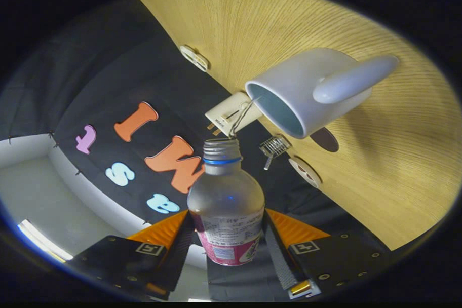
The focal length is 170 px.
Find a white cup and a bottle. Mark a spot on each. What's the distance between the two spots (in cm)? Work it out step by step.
White cup: pixel (282, 89), depth ≈ 9.7 cm
Bottle: pixel (226, 202), depth ≈ 10.9 cm
Offset across the image ≈ 9.4 cm
Depth offset = 10.9 − 9.7 = 1.2 cm
Distance = √(offset across the image² + depth offset²) = √(9.4² + 1.2²) = 9.5 cm
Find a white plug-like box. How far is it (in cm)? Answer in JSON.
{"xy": [226, 120], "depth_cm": 41.6}
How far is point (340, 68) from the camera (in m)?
0.082
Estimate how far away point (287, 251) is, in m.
0.071
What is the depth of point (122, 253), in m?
0.060
